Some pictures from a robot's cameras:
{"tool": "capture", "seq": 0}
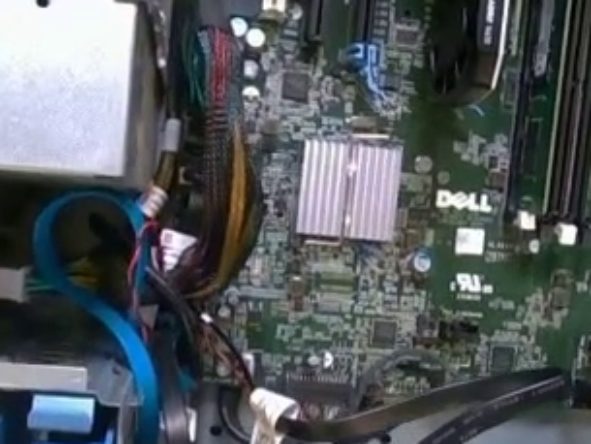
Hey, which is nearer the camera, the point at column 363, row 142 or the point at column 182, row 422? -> Looking at the point at column 363, row 142 and the point at column 182, row 422, the camera sits closer to the point at column 182, row 422.
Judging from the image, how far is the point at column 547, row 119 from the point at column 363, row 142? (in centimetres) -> The direct distance between the point at column 547, row 119 and the point at column 363, row 142 works out to 7.7 cm.
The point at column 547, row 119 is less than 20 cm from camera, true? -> no
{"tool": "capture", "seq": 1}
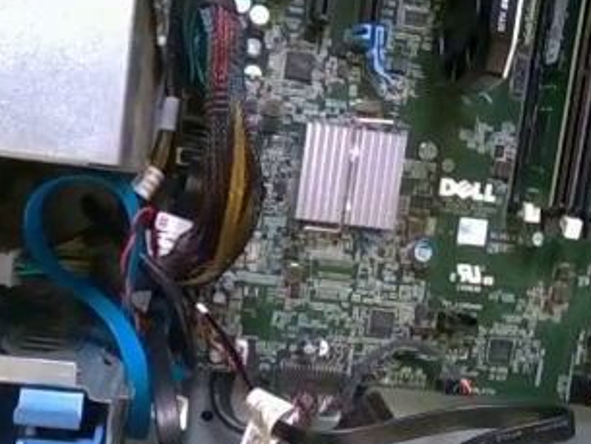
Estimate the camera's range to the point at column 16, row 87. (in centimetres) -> In camera coordinates, the point at column 16, row 87 has a depth of 17.6 cm.
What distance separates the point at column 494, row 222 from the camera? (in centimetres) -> The z-distance from the camera to the point at column 494, row 222 is 34.7 cm.
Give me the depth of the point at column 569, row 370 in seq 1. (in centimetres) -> Measured from the camera, the point at column 569, row 370 in seq 1 is 35.9 cm away.
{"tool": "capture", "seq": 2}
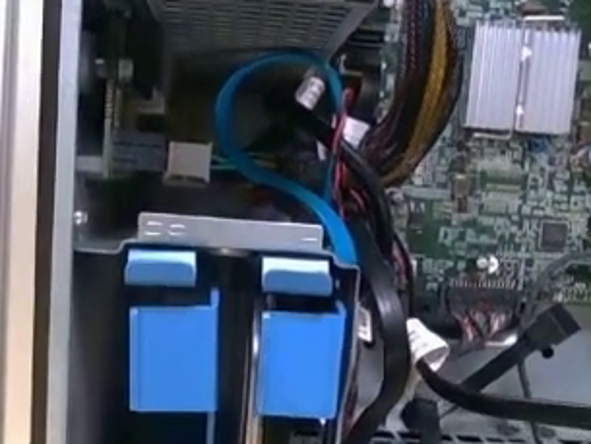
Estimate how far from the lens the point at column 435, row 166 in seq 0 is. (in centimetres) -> The z-distance from the camera to the point at column 435, row 166 in seq 0 is 35.0 cm.
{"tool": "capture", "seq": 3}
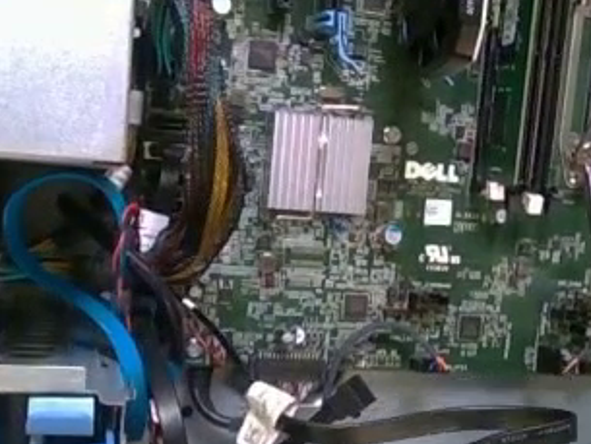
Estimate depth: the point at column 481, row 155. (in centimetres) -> The picture puts the point at column 481, row 155 at a depth of 34.9 cm.
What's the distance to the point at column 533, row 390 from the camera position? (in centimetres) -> The range from the camera to the point at column 533, row 390 is 38.6 cm.
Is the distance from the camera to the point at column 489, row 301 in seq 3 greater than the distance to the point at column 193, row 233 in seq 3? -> yes
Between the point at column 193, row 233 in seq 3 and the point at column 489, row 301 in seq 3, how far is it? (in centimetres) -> The 3D distance between the point at column 489, row 301 in seq 3 and the point at column 193, row 233 in seq 3 comes to 16.7 cm.
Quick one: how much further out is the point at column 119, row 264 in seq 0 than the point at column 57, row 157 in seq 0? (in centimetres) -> Compared with the point at column 57, row 157 in seq 0, the point at column 119, row 264 in seq 0 is farther from the lens by 8.8 cm.
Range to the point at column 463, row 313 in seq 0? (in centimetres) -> The point at column 463, row 313 in seq 0 has a depth from the camera of 35.4 cm.
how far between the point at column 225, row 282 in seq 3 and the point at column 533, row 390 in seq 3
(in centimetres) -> Measured in 3D, the distance from the point at column 225, row 282 in seq 3 to the point at column 533, row 390 in seq 3 is 17.1 cm.
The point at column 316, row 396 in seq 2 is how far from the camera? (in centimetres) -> The camera depth at the point at column 316, row 396 in seq 2 is 18.6 cm.
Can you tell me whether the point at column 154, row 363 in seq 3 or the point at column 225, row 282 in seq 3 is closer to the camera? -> Between the point at column 154, row 363 in seq 3 and the point at column 225, row 282 in seq 3, the one closer to the camera is the point at column 154, row 363 in seq 3.
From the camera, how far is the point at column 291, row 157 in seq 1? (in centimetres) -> In camera coordinates, the point at column 291, row 157 in seq 1 has a depth of 33.0 cm.
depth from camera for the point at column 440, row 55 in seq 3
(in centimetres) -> In camera coordinates, the point at column 440, row 55 in seq 3 has a depth of 28.3 cm.
